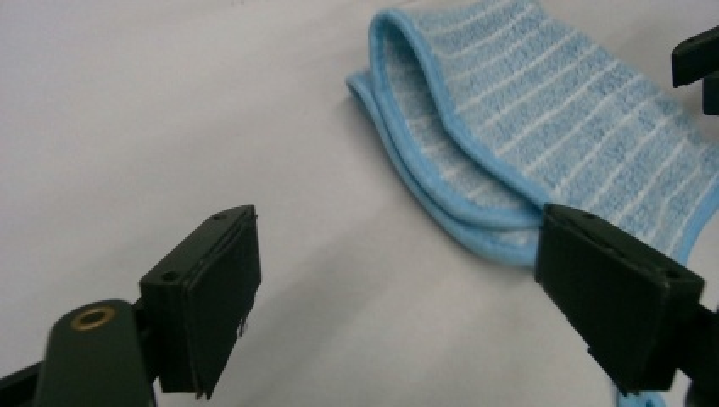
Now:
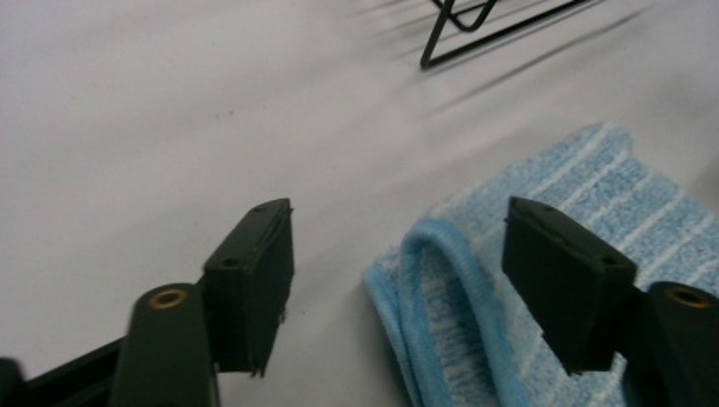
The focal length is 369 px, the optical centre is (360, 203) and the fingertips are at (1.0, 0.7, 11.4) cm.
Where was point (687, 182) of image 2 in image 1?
[607, 41]
